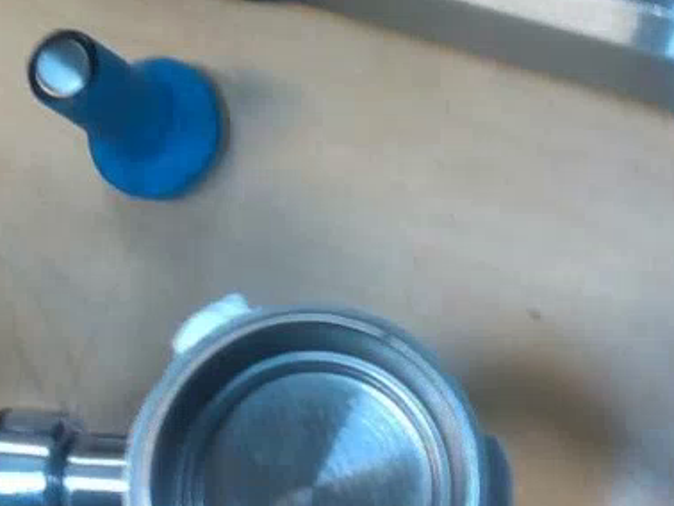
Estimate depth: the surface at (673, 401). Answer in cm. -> 32.6 cm
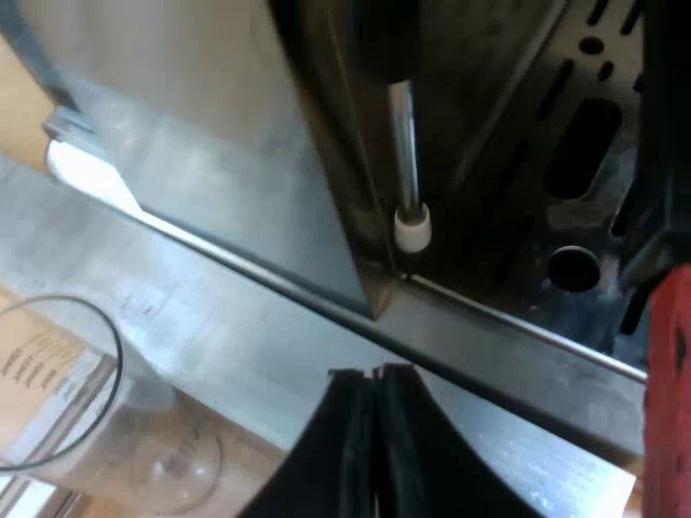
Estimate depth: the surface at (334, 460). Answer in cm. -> 8.5 cm
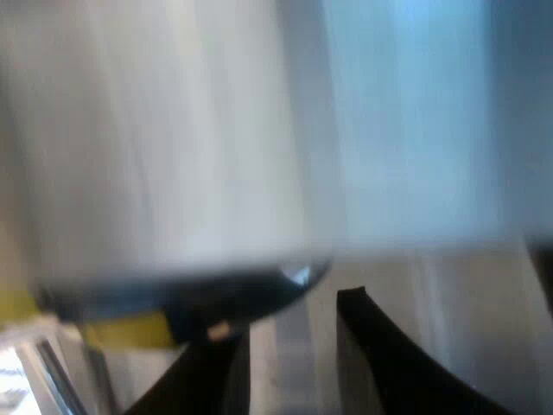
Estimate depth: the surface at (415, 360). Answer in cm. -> 8.0 cm
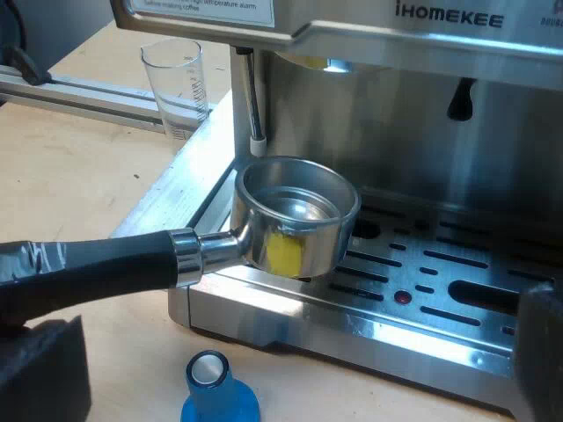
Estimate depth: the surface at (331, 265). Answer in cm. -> 25.0 cm
